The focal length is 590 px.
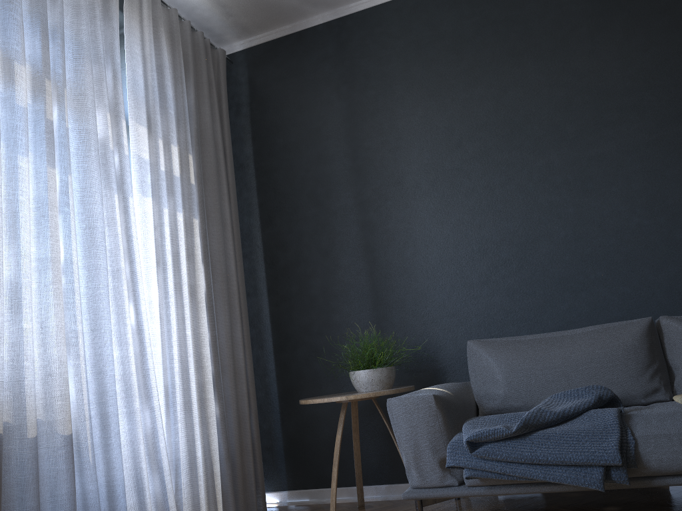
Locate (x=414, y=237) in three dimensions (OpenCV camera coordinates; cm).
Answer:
(43, -16, 342)

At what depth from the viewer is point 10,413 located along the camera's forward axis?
6.13ft

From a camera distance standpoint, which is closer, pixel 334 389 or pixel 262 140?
pixel 334 389

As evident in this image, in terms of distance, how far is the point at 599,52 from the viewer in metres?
3.21

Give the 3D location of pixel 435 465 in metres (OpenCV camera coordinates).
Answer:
(0.37, 0.79, 2.33)

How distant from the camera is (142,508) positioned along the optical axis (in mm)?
2249

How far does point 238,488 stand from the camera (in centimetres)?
297

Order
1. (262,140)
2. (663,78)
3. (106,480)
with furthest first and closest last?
(262,140), (663,78), (106,480)

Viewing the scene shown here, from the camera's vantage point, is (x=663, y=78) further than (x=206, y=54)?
No

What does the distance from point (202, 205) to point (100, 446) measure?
136cm

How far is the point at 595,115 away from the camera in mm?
3170

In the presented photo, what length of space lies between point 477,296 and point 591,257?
0.62 metres

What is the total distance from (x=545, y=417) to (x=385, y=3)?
268 centimetres

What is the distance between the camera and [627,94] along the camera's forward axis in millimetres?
3130

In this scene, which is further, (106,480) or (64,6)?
(64,6)

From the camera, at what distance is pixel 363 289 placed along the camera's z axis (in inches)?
137

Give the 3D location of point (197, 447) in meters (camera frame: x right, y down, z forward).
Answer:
(-0.65, 0.83, 2.69)

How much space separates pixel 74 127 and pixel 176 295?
2.87 ft

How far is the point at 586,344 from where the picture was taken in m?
2.71

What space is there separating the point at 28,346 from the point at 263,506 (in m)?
1.71

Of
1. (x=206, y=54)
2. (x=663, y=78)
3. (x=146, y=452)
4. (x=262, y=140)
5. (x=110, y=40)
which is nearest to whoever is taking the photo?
(x=146, y=452)

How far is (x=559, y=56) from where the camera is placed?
328 cm

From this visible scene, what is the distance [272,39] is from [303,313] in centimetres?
185
